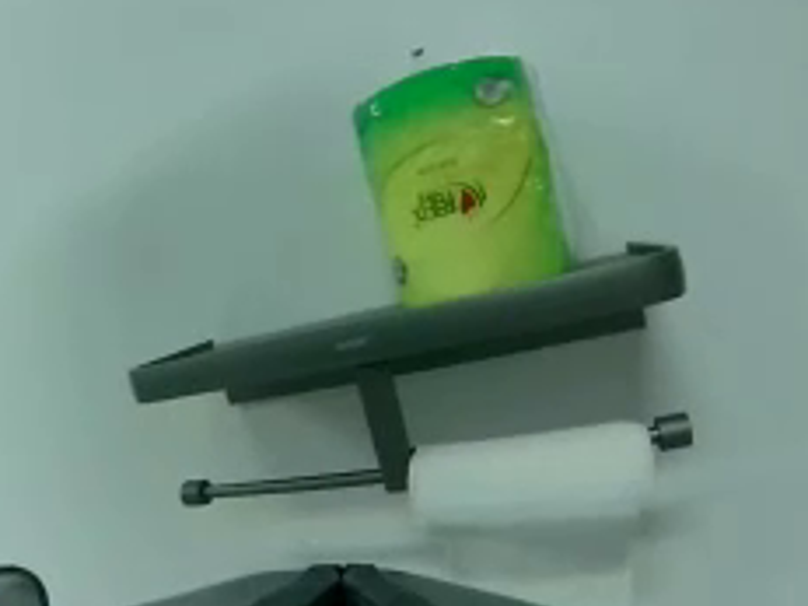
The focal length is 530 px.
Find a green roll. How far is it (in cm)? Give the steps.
Position in the image: (452, 141)
Edges: (433, 68), (488, 289)
Apparent span = √((488 − 433)² + (289 − 68)²) = 228 px
Real span ≈ 9.9 cm
Distance from the camera = focal length × real span / apparent span = 530 × 9.9 / 228 = 23.0 cm
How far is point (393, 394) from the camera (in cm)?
24.9
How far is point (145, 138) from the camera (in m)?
0.372
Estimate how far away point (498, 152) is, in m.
0.219
